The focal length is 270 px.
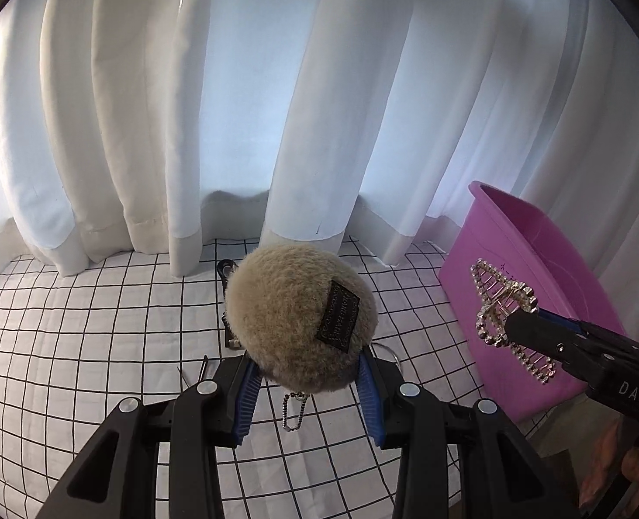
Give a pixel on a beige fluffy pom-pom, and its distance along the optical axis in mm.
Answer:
(298, 315), 88 mm

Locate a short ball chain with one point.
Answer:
[294,411]

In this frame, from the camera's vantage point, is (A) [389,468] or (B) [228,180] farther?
(B) [228,180]

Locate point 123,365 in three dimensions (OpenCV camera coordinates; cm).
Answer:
(-21.9, 11.7, 22.4)

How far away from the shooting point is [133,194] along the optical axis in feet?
0.89

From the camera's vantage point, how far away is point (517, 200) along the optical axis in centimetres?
38.5

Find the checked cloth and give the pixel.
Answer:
(69, 350)

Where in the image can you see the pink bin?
(561, 284)

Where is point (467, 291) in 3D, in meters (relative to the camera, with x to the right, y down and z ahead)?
(0.228, 0.047, 0.366)

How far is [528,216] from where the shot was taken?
0.41m

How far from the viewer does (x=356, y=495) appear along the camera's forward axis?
18.6cm

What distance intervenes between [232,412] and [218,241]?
36.8 centimetres

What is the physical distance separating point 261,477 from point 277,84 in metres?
0.42

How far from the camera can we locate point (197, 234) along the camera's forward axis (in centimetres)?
31.2

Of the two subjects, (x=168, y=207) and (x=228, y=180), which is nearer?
(x=168, y=207)

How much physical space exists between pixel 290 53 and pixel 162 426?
0.34 m

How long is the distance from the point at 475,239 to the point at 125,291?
502 mm

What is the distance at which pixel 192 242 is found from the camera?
0.31 metres

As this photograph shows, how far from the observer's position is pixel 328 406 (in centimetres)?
25.6

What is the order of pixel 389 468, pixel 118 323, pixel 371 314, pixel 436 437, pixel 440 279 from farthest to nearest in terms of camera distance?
pixel 440 279 > pixel 118 323 > pixel 389 468 > pixel 371 314 > pixel 436 437

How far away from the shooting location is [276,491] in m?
0.18
